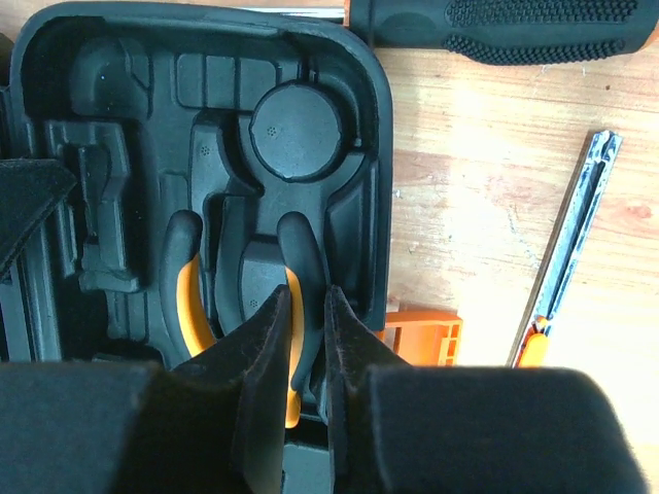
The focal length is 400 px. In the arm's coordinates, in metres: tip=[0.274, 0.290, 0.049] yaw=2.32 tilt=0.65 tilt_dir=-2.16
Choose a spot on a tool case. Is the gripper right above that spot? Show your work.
Tool case: at (239, 117)
Where the gripper would land: (309, 296)
Gap right in the picture ≈ -0.033 m
Gap up in the picture ≈ 0.065 m
Picture right, in the arm's axes = (cos(yaw), sin(yaw)) = (cos(2.32), sin(2.32)) = (-0.681, 0.732)
Picture up, in the arm's axes = (-sin(yaw), cos(yaw)) = (-0.732, -0.681)
Move = gap right * picture right + gap up * picture up = -0.033 * (-0.681, 0.732) + 0.065 * (-0.732, -0.681) = (-0.025, -0.068) m
Goal = tip + move = (0.274, 0.290) + (-0.025, -0.068) = (0.249, 0.222) m
Length of the move = sqrt((-0.025)^2 + (-0.068)^2) = 0.072 m
Lined up (within 0.02 m)? 0.072 >= 0.02, so no
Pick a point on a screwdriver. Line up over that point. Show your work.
Screwdriver: at (492, 31)
Where the gripper would land: (309, 296)
Gap right in the picture ≈ 0.058 m
Gap up in the picture ≈ 0.090 m
Picture right, in the arm's axes = (cos(yaw), sin(yaw)) = (cos(2.32), sin(2.32)) = (-0.681, 0.732)
Picture up, in the arm's axes = (-sin(yaw), cos(yaw)) = (-0.732, -0.681)
Move = gap right * picture right + gap up * picture up = 0.058 * (-0.681, 0.732) + 0.090 * (-0.732, -0.681) = (-0.105, -0.019) m
Goal = tip + move = (0.274, 0.290) + (-0.105, -0.019) = (0.169, 0.271) m
Length of the move = sqrt((-0.105)^2 + (-0.019)^2) = 0.107 m
Lined up to begin with (within 0.02 m)? 0.107 >= 0.02, so no
